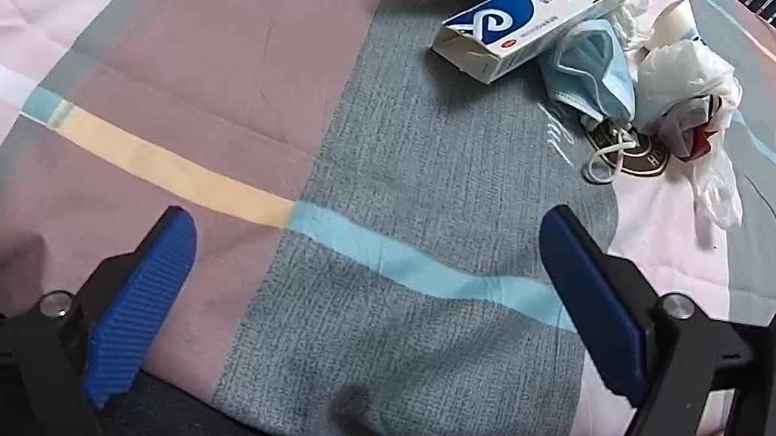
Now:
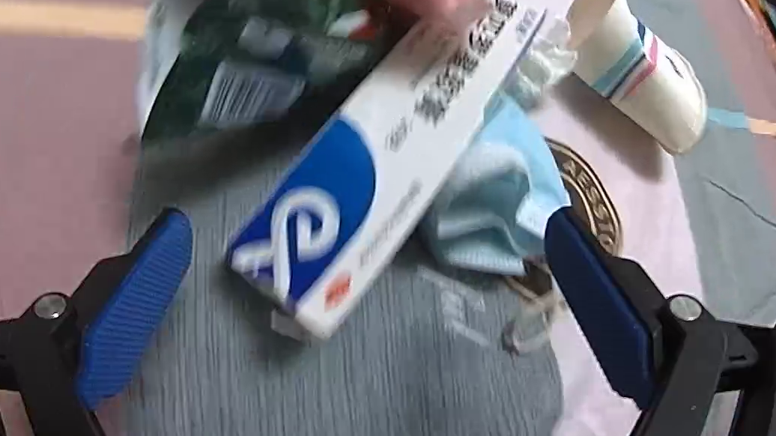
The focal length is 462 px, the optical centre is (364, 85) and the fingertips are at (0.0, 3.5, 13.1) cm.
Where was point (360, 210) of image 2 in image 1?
[524, 20]
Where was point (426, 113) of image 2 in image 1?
out of view
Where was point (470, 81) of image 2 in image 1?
out of view
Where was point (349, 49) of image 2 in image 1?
out of view
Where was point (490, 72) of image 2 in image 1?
out of view
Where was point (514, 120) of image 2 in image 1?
[607, 29]
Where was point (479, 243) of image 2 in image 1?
[577, 91]
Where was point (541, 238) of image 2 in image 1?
[617, 105]
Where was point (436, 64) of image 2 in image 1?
out of view
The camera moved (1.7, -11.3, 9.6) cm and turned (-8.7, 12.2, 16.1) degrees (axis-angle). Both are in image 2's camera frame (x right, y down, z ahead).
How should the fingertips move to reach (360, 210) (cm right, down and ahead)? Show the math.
Same point in image 1: (524, 20)
Lens distortion: small
With the camera's turn undone = (524, 20) rotated by (8.7, -12.2, -16.1) degrees = (392, -77)
Disparity in y = -77 − 210 = -287 px
Pixels from centre = -77 − 85 = -162 px
Depth = (focal length × move down − pixels from centre × move ahead) / disparity = (462 × (-11.3) − (-162) × 9.6) / (-287) = (-5220.6 − (-1555.2)) / (-287) = -3665.4 / (-287) = 12.8 cm
Right of the camera = (x − centre x) × depth / focal length = (360 − 364) × 12.8 / 462 = -0.1 cm
Down from the camera = (y − centre y) × depth / focal length = (210 − 85) × 12.8 / 462 = 3.5 cm
Offset = (right, down, depth) − fingertips = (-0.1, 3.5, 12.8) − (0.0, 3.5, 13.1) = (-0.1, 0.0, -0.3) cm
Between the fingers? yes
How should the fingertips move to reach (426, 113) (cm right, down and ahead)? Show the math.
Same point in image 1: out of view, so can't triangulate
Estimated depth ≈ 13.7 cm
Right of the camera = (x − centre x) × depth / focal length = (426 − 364) × 13.7 / 462 = 1.8 cm
Down from the camera = (y − centre y) × depth / focal length = (113 − 85) × 13.7 / 462 = 0.8 cm
Offset = (right, down, depth) − fingertips = (1.8, 0.8, 13.7) − (0.0, 3.5, 13.1) = (1.8, -2.7, 0.6) cm
Between the fingers? no
